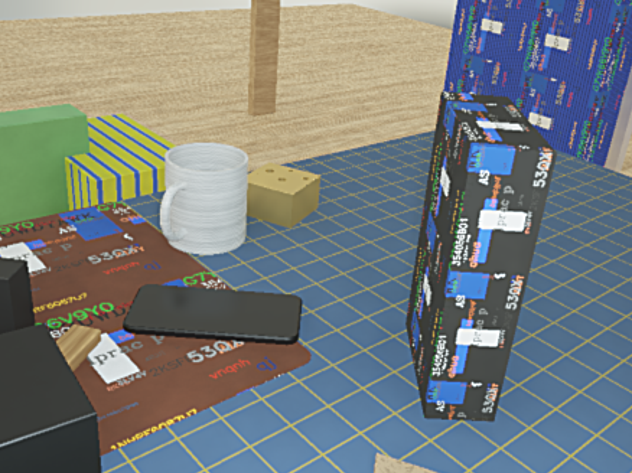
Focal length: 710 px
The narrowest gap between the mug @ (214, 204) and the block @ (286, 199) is 2.9 centimeters.
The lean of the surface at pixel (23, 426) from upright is 90 degrees.
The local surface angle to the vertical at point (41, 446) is 0 degrees.
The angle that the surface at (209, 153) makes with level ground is 90 degrees.
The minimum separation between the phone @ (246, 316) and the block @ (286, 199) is 16.2 centimeters.
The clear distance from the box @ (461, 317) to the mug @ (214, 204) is 22.1 centimeters.
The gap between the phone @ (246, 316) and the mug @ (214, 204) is 6.1 centimeters.
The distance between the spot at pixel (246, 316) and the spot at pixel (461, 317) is 22.4 centimeters.
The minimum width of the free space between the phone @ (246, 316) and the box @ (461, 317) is 10.2 centimeters.
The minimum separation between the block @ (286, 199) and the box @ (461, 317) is 22.6 centimeters.
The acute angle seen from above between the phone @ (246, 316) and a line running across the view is 2 degrees.
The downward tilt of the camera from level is 27 degrees.
